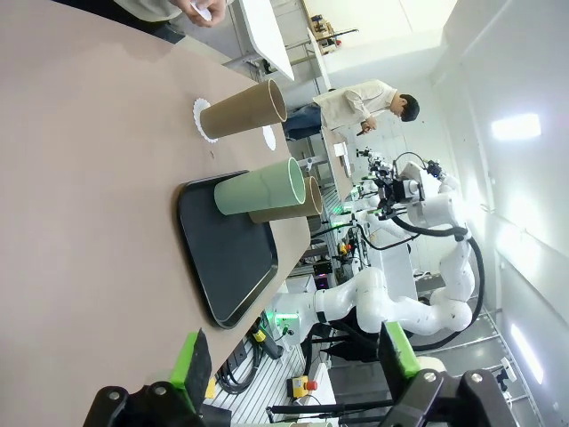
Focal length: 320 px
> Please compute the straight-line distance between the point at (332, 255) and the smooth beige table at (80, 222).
2.3 meters
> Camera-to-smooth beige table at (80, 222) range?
0.3 meters
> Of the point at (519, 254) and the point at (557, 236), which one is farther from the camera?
the point at (519, 254)
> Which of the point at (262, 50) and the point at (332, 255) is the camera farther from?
the point at (332, 255)
